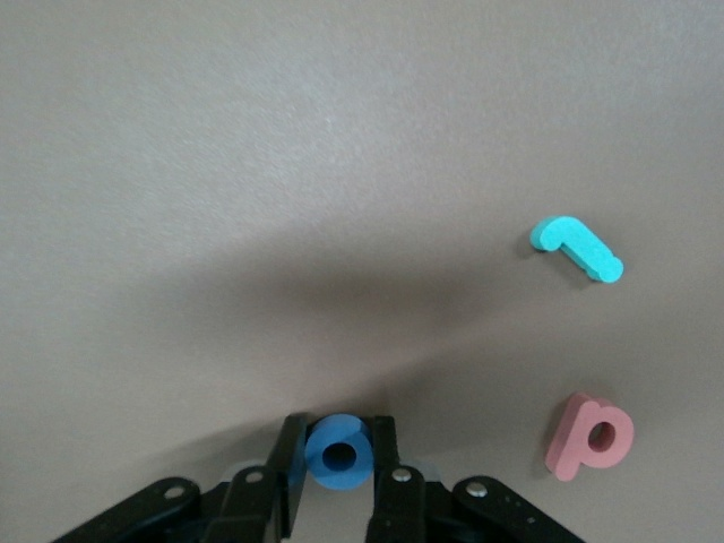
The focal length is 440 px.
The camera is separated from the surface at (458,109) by 14.7 centimeters.
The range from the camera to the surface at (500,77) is 14.7 centimeters.
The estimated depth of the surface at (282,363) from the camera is 15.3 centimeters.
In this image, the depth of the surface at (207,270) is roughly 14.7 centimeters.
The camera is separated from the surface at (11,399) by 14.7 centimeters.
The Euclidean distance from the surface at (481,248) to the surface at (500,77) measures 5.8 centimeters.
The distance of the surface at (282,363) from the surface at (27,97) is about 11.7 centimeters.
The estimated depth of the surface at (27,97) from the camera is 13.7 centimeters.
